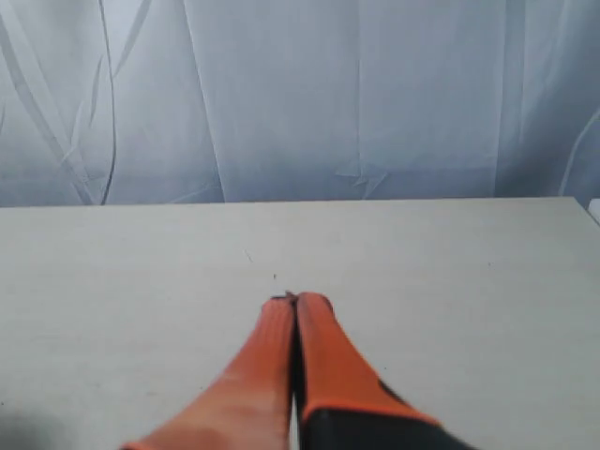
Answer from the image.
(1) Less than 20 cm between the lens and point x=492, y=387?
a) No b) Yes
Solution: a
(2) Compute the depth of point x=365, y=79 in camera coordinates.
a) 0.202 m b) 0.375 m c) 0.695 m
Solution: c
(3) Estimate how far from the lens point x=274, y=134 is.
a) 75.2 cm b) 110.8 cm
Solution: a
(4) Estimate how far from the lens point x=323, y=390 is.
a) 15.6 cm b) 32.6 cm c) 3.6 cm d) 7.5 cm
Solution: d
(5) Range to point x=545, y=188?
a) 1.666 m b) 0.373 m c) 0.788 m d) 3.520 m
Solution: c
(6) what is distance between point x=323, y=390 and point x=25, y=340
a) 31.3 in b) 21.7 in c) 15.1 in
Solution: b
